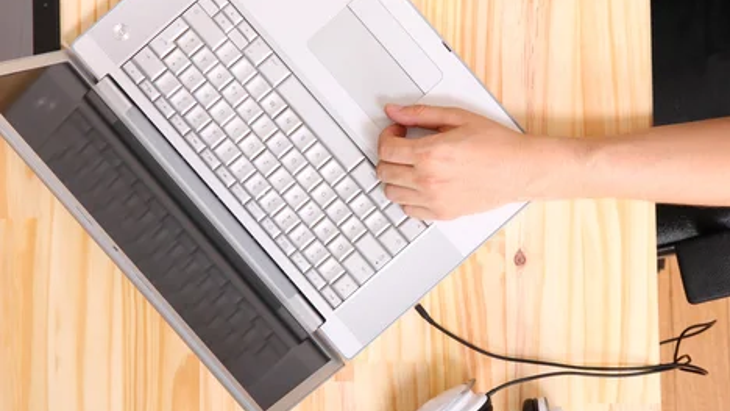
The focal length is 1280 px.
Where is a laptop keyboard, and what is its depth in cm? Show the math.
Position in the image: (270, 149)
Edges: (170, 27), (376, 271)
Size in pixels = √((376 − 170)² + (271 − 27)²) = 319 px
Actual size ≈ 26.7 cm
Depth = focal length × actual size / size in pixels = 1280 × 26.7 / 319 = 107.1 cm
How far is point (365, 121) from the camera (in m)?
1.08
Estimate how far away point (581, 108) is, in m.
1.13
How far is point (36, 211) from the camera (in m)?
1.11
